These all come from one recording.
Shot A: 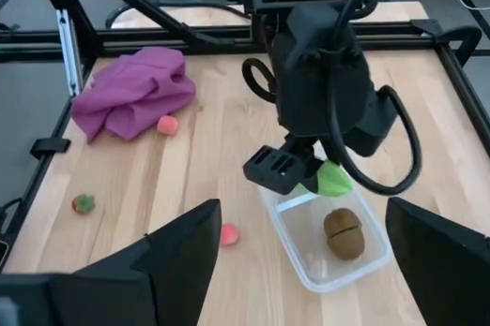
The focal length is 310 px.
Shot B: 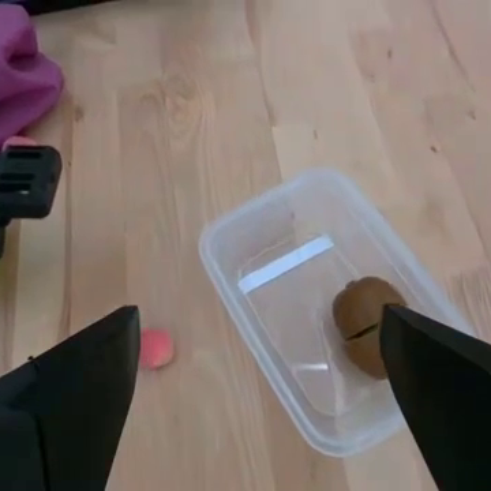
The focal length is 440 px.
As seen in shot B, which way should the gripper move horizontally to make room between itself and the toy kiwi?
left
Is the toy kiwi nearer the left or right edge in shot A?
right
